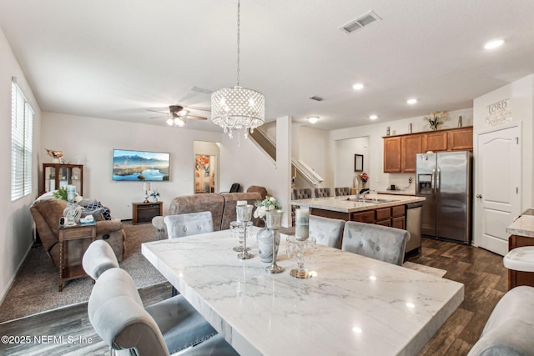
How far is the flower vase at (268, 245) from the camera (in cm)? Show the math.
Endpoints: (267, 228), (267, 263)
Physical span ≈ 20.9 cm
Apparent span = 263 − 228 = 35 px
Focal length ≈ 250 px
Depth = focal length × physical span ÷ apparent span = 250 × 20.9 ÷ 35 = 149.3 cm
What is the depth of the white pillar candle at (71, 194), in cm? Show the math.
Endpoints: (71, 185), (71, 202)
Physical span ≈ 19.8 cm
Apparent span = 202 − 185 = 17 px
Depth = focal length × physical span ÷ apparent span = 250 × 19.8 ÷ 17 = 291.2 cm
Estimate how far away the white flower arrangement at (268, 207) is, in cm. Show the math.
Endpoints: (253, 215), (278, 201)
Physical span ≈ 17.5 cm
Apparent span = √((278 − 253)² + (215 − 201)²) = 29 px
Depth = focal length × physical span ÷ apparent span = 250 × 17.5 ÷ 29 = 150.9 cm
